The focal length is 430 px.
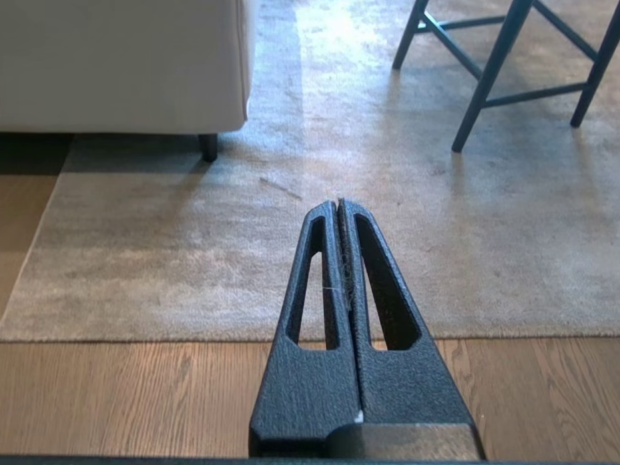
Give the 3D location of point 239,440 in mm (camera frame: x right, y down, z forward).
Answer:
(-113, 331, 681)

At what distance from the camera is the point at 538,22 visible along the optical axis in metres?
1.482

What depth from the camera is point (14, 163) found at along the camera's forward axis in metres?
0.995

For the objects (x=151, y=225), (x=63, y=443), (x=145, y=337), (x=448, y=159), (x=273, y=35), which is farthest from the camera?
(x=273, y=35)

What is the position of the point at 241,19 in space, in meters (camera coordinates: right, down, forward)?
(-0.116, -0.360, 0.725)

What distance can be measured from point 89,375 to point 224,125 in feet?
1.712

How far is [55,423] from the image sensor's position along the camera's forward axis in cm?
68.7

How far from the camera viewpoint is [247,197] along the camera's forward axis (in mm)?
969

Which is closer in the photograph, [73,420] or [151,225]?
[73,420]

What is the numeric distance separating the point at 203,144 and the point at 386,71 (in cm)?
61.7

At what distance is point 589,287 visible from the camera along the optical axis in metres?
0.893

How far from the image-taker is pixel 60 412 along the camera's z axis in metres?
0.696

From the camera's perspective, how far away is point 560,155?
3.660ft

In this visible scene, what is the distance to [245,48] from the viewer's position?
80.2 centimetres

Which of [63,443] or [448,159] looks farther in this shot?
[448,159]

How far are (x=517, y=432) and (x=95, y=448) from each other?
2.186 feet

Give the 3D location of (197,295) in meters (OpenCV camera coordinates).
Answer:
(-0.217, 0.121, 0.823)

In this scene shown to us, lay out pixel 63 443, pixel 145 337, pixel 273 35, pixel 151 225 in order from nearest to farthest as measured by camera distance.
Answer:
pixel 63 443 < pixel 145 337 < pixel 151 225 < pixel 273 35

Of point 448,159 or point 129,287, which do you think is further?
point 448,159

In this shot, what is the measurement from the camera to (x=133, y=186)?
3.168ft

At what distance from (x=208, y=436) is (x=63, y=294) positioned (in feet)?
1.273

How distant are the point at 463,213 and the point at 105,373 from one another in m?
0.796

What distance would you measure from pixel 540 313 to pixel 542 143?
1.674ft
